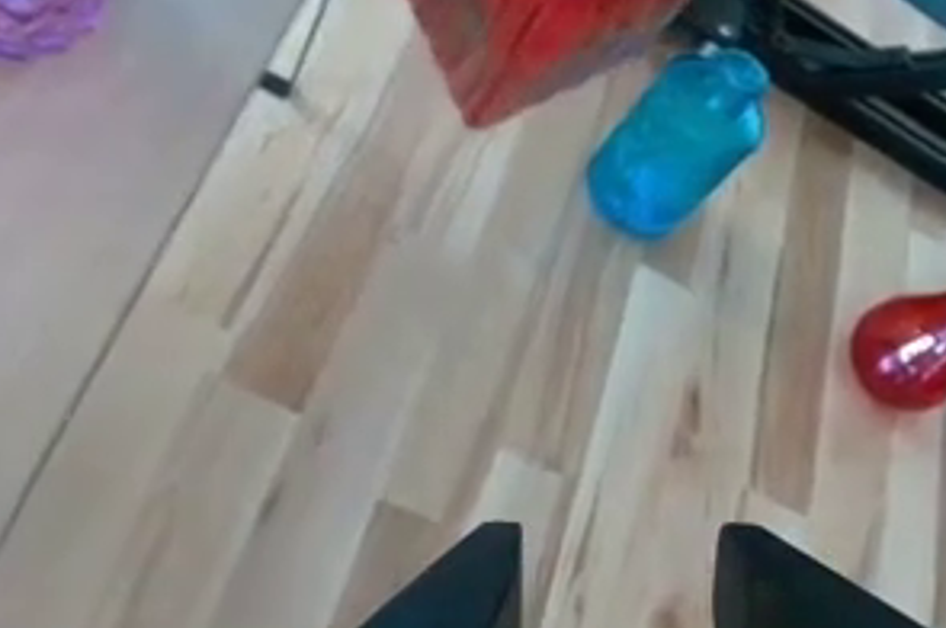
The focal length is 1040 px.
Question: If the small red vase near <921, 334> were nudged slightly to the right in the image, would the gap between it and the blue vase near <694, 129> in the photo shrink?
Answer: No

Question: Suppose I rotate this shot 90° counterclockwise to make it portrait. Will the blue vase near <694, 129> sit higher or lower in the frame than the small red vase near <921, 334>?
Answer: Lower

